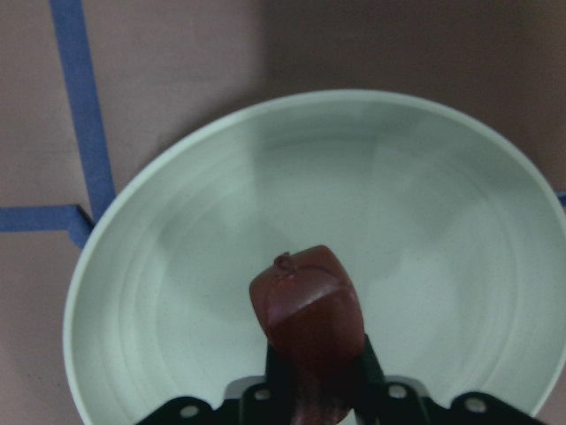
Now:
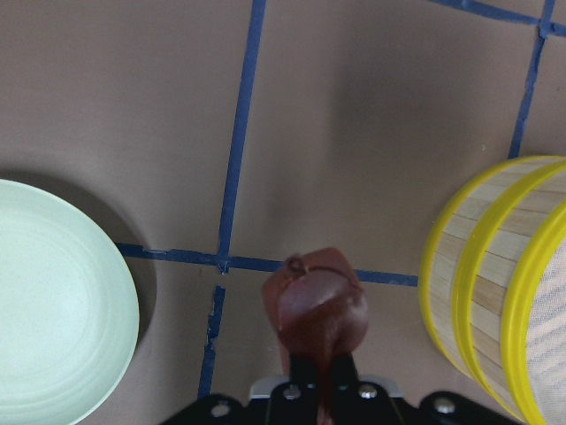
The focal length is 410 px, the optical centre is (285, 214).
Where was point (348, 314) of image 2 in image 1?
moved
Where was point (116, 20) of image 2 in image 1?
out of view
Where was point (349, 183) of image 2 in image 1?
out of view
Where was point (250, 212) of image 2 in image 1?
out of view
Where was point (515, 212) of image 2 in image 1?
out of view
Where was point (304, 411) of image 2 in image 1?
on the gripper
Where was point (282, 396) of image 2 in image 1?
on the gripper
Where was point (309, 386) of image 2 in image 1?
on the gripper
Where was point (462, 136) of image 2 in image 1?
out of view
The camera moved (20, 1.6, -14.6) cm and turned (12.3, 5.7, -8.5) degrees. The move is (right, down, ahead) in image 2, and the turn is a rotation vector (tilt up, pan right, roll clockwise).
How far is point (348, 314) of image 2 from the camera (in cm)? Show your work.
In image 1: it moved, so can't triangulate
Depth ≈ 14.0 cm
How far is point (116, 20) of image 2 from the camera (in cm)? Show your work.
In image 1: out of view, so can't triangulate
Depth ≈ 30.0 cm
